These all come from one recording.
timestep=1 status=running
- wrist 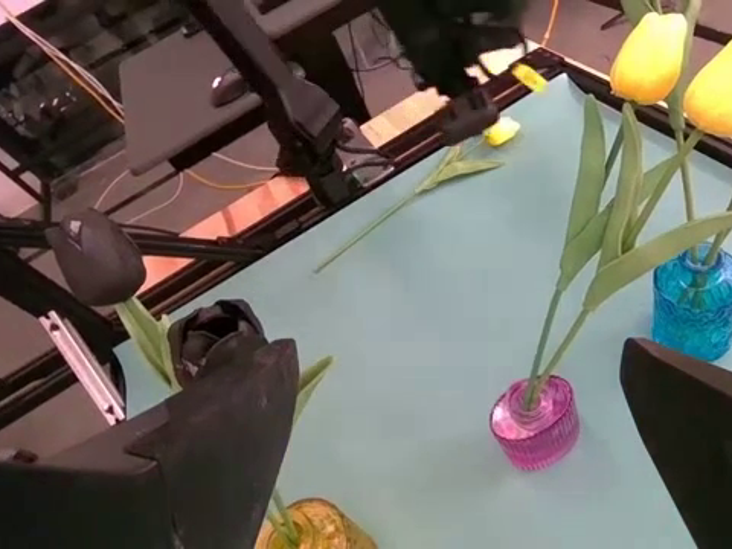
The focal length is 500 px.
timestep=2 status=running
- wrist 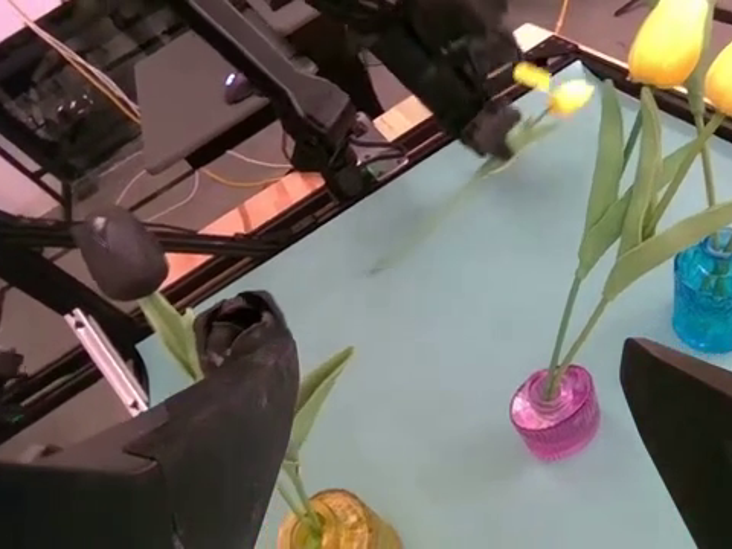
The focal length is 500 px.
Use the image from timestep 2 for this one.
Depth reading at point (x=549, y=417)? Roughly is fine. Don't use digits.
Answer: Thirty-four centimetres.
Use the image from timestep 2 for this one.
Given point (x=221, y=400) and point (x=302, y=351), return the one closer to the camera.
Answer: Point (x=221, y=400).
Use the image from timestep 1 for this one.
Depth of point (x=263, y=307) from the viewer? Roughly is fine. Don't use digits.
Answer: Sixty-three centimetres.
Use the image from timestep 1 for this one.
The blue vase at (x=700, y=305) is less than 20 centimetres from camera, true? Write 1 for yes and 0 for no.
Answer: 0
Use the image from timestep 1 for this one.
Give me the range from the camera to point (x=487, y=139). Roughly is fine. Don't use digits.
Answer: Sixty-five centimetres.
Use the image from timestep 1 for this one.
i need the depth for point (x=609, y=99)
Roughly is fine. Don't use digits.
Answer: Sixty-one centimetres.
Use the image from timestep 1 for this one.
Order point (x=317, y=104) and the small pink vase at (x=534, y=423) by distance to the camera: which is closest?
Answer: The small pink vase at (x=534, y=423).
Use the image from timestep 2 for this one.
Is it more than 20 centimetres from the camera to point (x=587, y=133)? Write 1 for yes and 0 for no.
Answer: 1
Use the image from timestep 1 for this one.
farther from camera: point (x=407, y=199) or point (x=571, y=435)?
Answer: Point (x=407, y=199).
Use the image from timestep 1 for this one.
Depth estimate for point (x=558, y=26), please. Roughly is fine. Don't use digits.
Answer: Two hundred thirty-seven centimetres.
